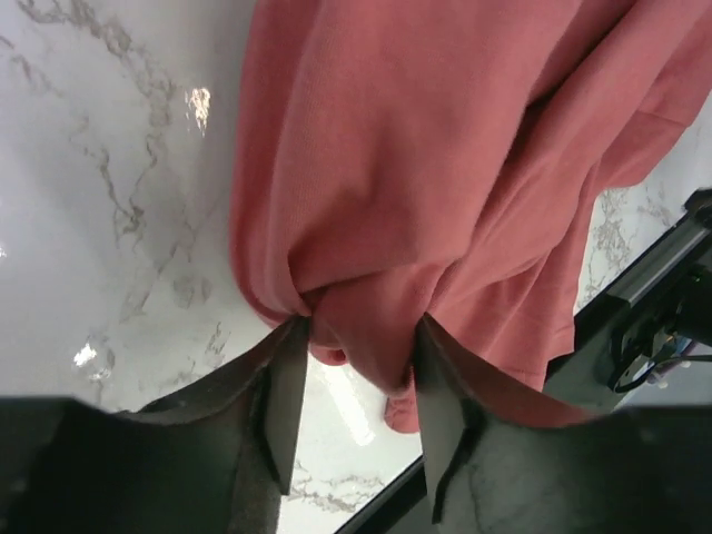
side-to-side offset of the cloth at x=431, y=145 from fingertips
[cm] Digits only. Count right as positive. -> 1.9
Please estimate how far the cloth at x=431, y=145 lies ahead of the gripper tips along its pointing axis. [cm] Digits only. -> 1.4
